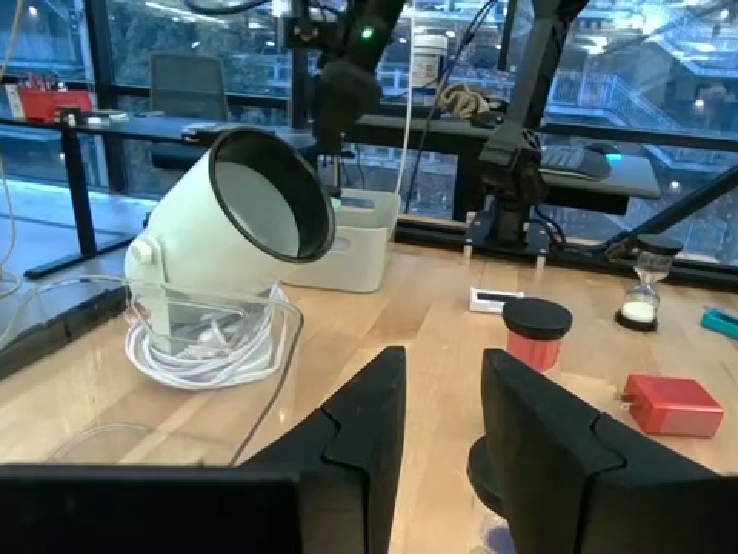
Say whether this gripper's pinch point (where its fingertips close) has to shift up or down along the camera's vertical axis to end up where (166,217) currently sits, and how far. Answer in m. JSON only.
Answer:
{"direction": "up", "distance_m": 0.063}

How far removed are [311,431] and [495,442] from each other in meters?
0.041

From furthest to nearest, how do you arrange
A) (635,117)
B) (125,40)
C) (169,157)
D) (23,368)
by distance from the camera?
(125,40) → (169,157) → (635,117) → (23,368)

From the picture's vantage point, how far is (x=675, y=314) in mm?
584

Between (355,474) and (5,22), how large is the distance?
4.780 metres

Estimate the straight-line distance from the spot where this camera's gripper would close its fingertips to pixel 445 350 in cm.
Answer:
37.5

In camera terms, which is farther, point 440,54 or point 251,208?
point 440,54

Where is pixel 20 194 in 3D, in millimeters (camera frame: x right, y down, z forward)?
(-2591, -612, 3825)

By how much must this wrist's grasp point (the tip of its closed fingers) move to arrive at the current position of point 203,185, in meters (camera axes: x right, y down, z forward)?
(-0.123, -0.080, 0.223)

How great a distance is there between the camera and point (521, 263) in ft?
2.390

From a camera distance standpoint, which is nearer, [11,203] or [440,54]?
[440,54]

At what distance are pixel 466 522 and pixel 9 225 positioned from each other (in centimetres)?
412.5

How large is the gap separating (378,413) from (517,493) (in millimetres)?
29

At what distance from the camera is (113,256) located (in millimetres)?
3084

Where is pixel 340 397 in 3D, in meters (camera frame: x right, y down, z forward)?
(-0.004, 0.019, 0.079)

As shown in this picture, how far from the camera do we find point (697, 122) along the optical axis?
2.590 m

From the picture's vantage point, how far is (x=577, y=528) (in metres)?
0.060

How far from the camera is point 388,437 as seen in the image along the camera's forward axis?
7.3cm

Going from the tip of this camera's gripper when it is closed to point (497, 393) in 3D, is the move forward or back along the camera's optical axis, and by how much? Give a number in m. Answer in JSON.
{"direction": "back", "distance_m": 0.019}

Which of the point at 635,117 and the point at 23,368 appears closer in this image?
the point at 23,368

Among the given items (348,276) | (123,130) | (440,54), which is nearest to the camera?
(348,276)

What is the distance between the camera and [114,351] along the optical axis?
44.0 cm

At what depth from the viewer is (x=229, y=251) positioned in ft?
1.124

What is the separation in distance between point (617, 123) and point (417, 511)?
9.441 feet

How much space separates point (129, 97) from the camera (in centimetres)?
369.8

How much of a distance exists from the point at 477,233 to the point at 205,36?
3.406m

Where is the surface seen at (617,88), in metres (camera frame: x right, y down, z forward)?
(1.335, -1.011, 2.600)
